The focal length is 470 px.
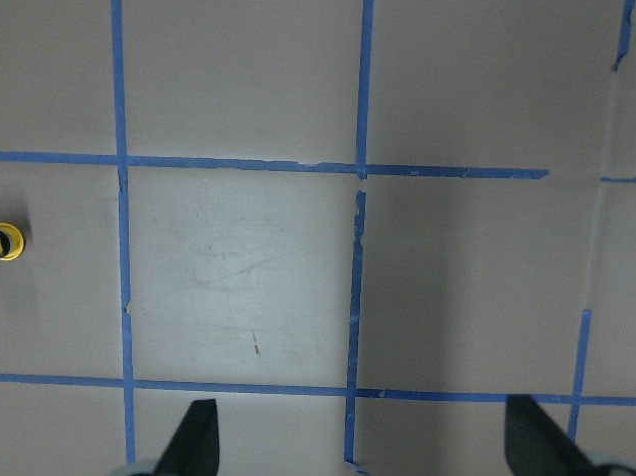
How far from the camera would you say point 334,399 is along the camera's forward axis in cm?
51.2

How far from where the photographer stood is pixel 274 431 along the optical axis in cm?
52.0

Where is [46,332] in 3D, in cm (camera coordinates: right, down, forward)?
(-29.3, 10.2, 50.8)

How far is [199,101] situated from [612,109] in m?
0.404

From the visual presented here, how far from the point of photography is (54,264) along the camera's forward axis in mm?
495

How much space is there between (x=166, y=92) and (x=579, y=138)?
0.408 m

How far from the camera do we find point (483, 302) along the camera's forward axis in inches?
19.30

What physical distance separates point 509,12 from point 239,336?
1.376 ft

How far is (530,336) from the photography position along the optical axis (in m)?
0.495

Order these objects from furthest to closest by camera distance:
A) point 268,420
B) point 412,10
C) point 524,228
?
point 268,420
point 524,228
point 412,10

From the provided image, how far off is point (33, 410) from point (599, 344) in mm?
620

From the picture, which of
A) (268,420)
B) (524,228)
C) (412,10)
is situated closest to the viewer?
(412,10)

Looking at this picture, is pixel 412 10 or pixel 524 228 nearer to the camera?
pixel 412 10

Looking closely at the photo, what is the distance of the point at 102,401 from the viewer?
1.702ft

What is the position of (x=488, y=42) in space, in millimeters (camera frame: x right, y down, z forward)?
(163, -188, 448)

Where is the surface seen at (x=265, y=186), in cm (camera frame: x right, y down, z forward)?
(-5.3, -5.2, 47.6)

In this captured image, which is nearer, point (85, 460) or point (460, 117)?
point (460, 117)

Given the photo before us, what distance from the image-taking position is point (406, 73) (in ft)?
1.492

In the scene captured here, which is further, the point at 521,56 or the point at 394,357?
the point at 394,357

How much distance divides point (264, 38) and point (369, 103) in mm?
119

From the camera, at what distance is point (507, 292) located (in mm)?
488

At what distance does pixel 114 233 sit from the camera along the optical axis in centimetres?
48.8

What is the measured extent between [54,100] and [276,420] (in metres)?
0.404
